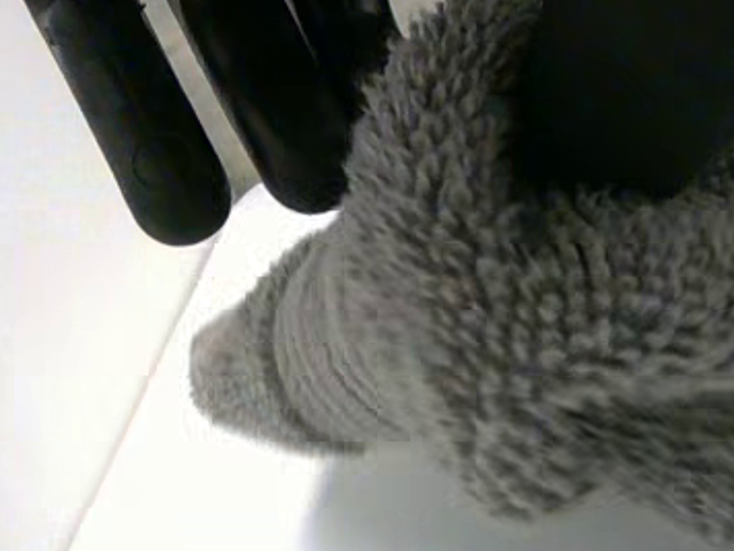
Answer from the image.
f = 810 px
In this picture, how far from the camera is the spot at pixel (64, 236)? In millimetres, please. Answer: 492
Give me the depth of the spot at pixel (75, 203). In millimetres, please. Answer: 515
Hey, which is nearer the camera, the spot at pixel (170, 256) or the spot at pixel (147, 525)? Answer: spot at pixel (147, 525)
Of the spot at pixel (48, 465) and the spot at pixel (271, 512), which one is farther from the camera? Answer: spot at pixel (48, 465)
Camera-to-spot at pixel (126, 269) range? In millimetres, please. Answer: 533
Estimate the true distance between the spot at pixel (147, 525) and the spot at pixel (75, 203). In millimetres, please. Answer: 224
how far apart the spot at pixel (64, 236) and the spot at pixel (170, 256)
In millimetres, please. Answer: 106
